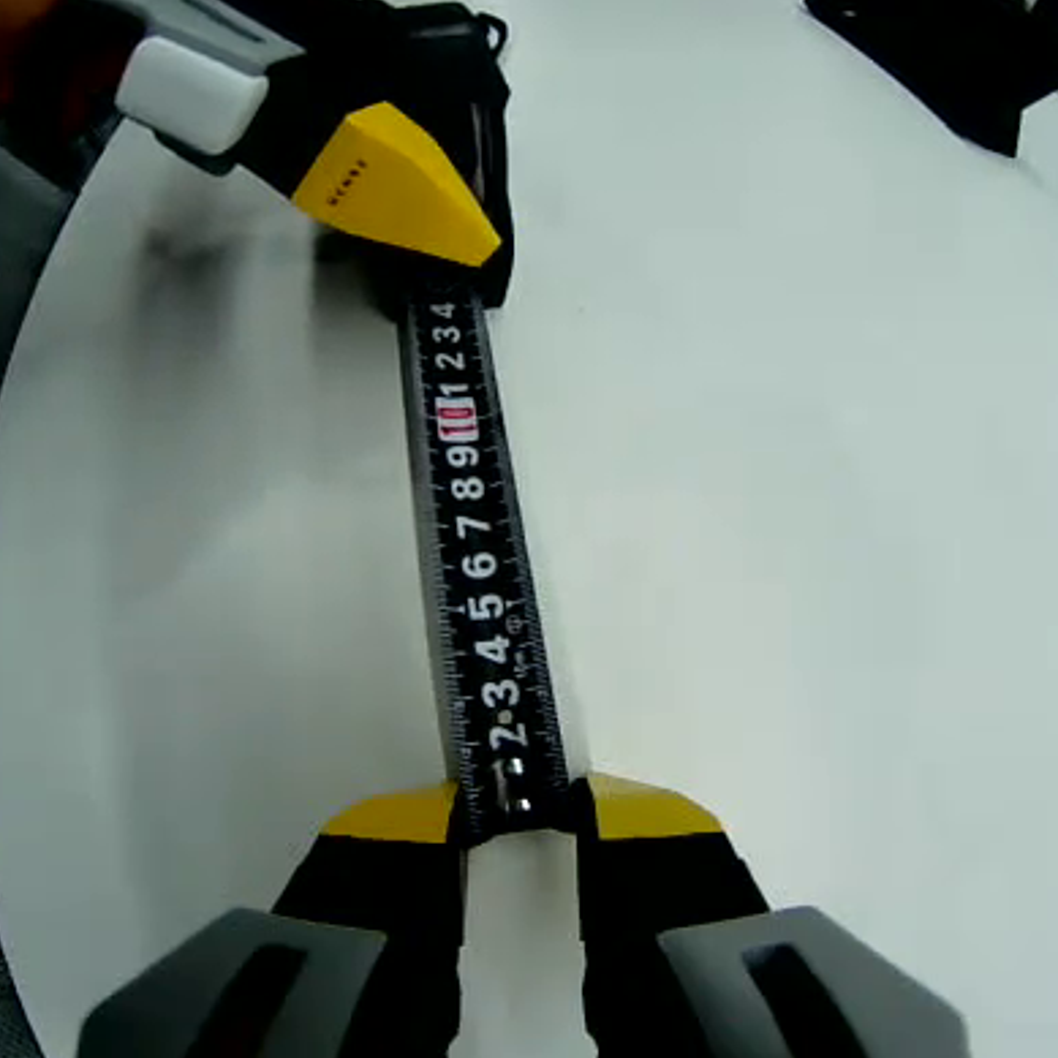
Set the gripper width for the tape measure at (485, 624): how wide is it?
0.02 meters or so.

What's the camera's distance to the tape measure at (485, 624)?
Its depth is about 0.12 meters.

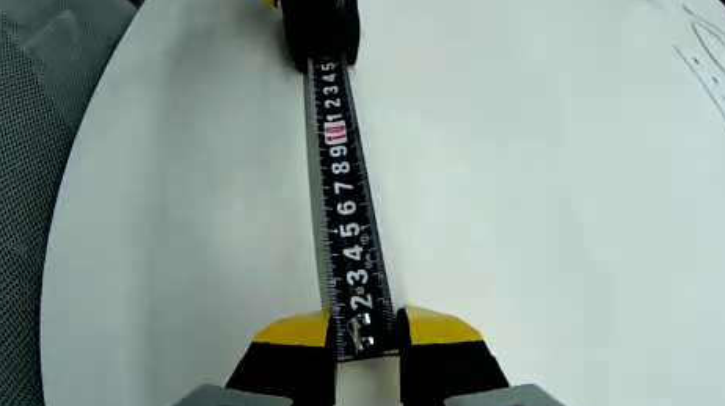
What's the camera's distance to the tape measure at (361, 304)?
Its depth is about 0.12 meters.

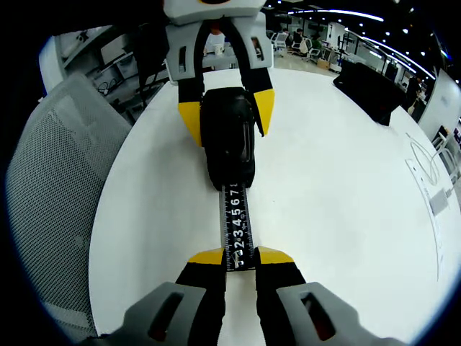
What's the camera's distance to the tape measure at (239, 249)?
Its depth is about 0.12 meters.

